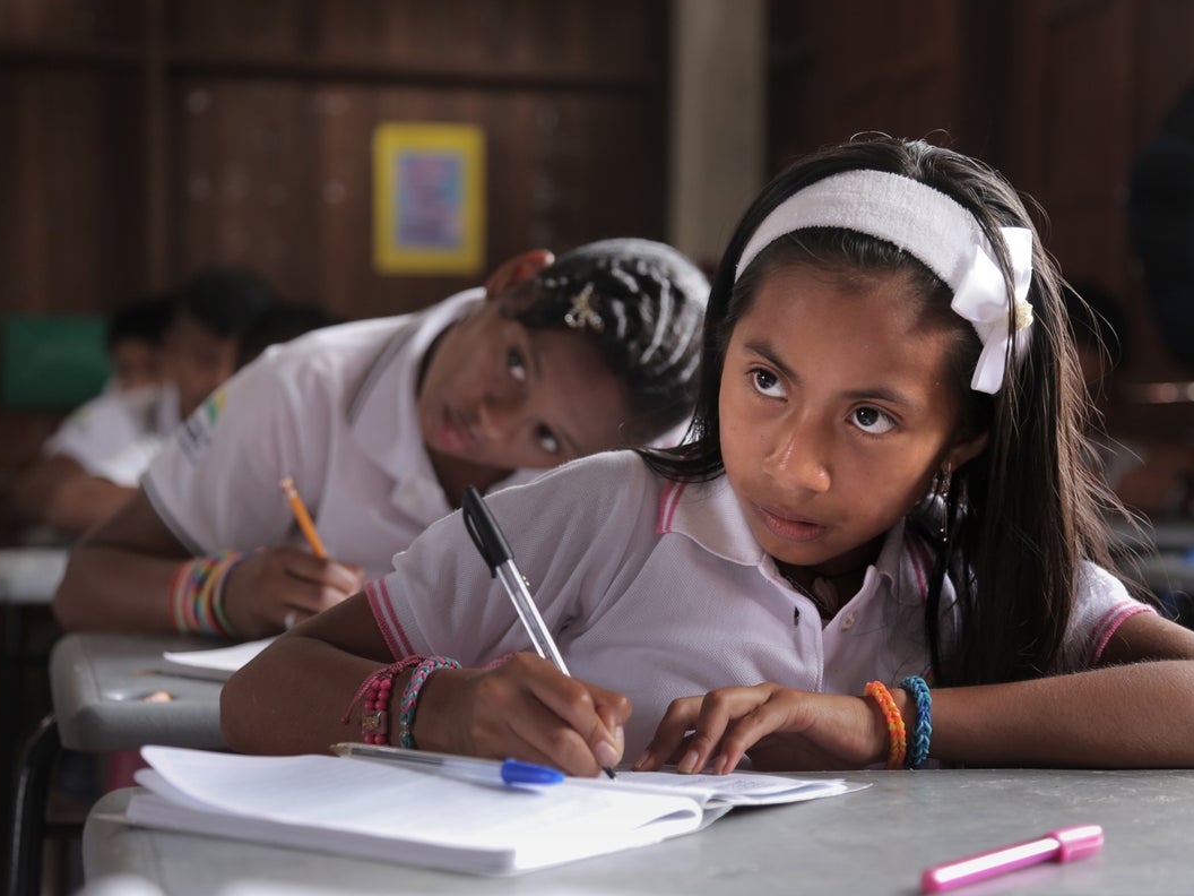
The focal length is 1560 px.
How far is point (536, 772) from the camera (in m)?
0.827
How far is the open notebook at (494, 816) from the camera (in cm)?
77.3
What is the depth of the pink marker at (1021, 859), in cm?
75.4
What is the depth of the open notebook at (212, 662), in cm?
142.5
